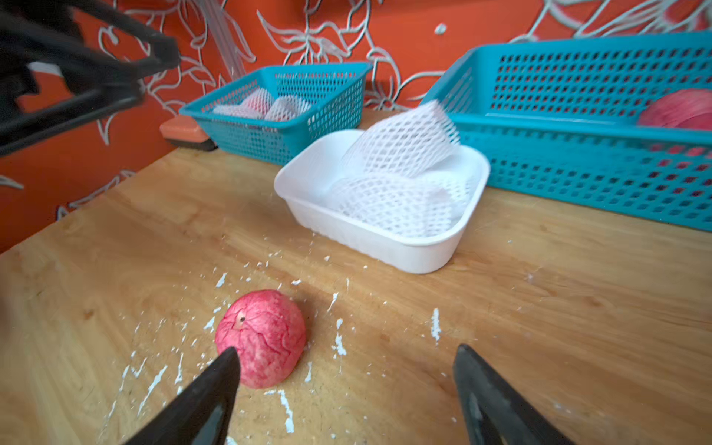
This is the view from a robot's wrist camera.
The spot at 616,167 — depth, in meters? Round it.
Somewhere near 0.24 meters.
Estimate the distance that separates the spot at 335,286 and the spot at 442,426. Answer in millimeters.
The distance is about 146 millimeters.
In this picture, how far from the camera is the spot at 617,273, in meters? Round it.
It's roughly 0.23 meters from the lens.
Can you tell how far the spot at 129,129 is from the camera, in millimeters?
Roughly 632 millimeters from the viewpoint.
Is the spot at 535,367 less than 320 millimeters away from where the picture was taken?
yes
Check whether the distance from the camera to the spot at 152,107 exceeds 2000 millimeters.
no
